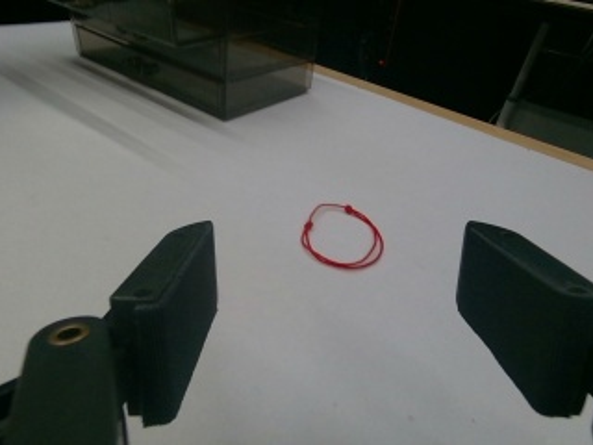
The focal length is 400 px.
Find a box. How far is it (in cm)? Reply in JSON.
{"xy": [199, 45], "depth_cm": 33.8}
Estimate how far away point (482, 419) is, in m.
0.160
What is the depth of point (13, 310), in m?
0.171
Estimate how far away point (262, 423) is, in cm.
14.7
